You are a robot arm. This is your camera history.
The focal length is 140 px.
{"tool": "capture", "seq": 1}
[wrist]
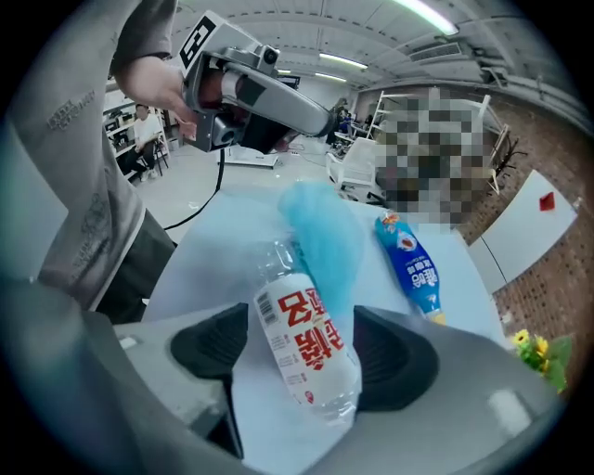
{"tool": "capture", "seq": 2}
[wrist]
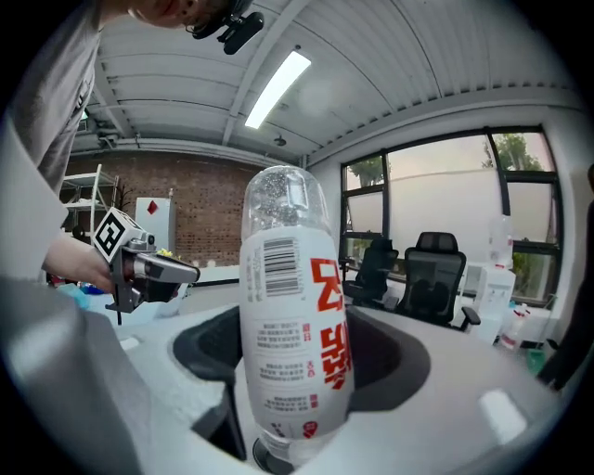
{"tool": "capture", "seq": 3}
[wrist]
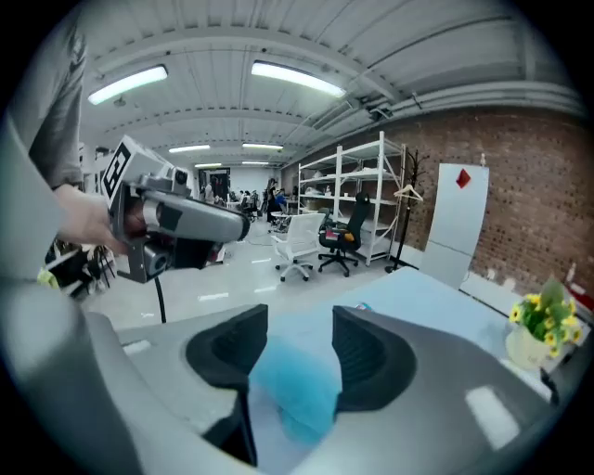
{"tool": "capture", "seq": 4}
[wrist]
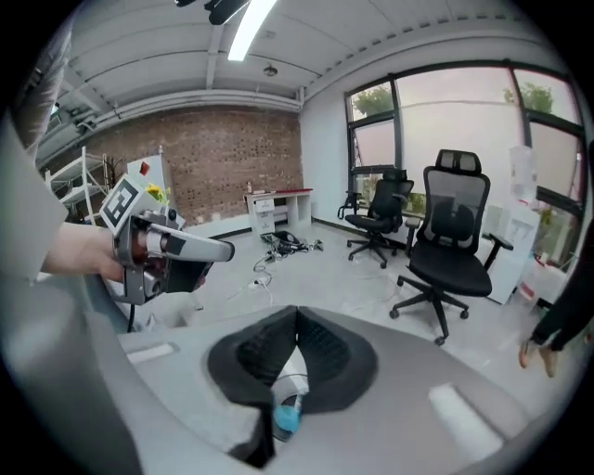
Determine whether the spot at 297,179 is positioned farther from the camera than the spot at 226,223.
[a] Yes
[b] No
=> [a] Yes
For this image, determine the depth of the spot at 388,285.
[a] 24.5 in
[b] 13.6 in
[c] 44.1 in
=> [c] 44.1 in
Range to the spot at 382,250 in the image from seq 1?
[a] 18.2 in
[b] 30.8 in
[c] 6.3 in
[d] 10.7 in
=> [d] 10.7 in
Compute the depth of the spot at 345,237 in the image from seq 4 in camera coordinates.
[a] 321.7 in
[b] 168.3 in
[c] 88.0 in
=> [c] 88.0 in
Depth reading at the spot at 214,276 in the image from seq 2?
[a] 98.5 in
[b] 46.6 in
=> [a] 98.5 in
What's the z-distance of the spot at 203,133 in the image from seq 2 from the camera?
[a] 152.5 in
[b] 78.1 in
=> [b] 78.1 in
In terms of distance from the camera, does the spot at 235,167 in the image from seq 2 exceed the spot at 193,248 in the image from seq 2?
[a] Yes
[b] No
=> [a] Yes
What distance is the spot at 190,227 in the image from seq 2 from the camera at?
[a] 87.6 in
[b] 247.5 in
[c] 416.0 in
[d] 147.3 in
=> [a] 87.6 in
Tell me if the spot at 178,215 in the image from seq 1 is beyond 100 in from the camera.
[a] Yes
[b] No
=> [b] No
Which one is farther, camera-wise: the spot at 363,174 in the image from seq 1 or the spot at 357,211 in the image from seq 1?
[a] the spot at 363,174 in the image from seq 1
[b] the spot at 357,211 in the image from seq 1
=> [a] the spot at 363,174 in the image from seq 1
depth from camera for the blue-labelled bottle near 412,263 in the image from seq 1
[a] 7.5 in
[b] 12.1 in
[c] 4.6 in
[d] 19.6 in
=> [a] 7.5 in
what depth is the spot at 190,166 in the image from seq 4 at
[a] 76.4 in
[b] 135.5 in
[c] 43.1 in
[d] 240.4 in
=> [a] 76.4 in
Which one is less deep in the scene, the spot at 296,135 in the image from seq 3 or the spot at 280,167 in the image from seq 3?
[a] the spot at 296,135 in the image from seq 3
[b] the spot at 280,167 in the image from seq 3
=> [a] the spot at 296,135 in the image from seq 3
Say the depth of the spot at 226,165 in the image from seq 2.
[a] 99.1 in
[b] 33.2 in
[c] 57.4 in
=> [a] 99.1 in
